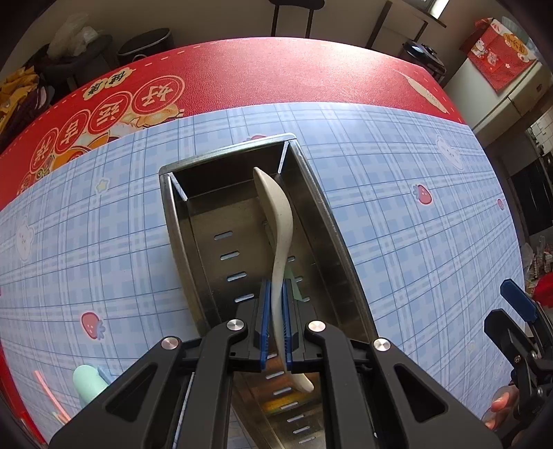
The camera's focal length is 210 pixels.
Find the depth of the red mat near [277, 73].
0.221 m
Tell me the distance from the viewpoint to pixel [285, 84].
0.215 m
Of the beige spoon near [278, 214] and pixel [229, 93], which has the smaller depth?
the beige spoon near [278, 214]
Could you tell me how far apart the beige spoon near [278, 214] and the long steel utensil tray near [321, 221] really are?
0.028 m
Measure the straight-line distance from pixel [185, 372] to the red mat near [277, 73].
0.304 m
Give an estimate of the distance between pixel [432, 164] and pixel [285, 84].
0.213 m
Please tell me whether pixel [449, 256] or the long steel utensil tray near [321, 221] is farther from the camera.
pixel [449, 256]
